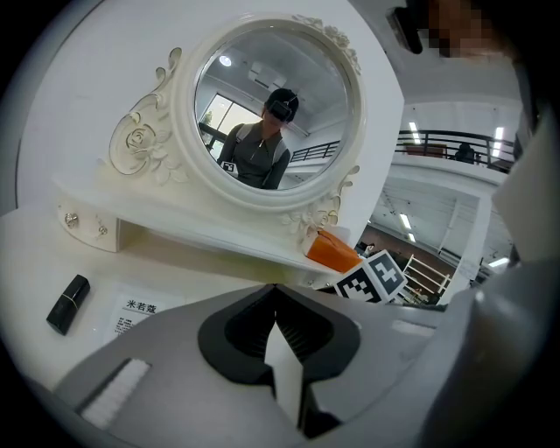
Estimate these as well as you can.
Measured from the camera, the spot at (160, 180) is 21.9 cm away.
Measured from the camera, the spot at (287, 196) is 33.2 cm away.
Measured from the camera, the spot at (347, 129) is 36.2 cm away.
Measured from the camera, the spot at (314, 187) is 35.5 cm away.
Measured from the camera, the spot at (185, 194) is 25.0 cm away.
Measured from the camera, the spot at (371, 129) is 40.5 cm away.
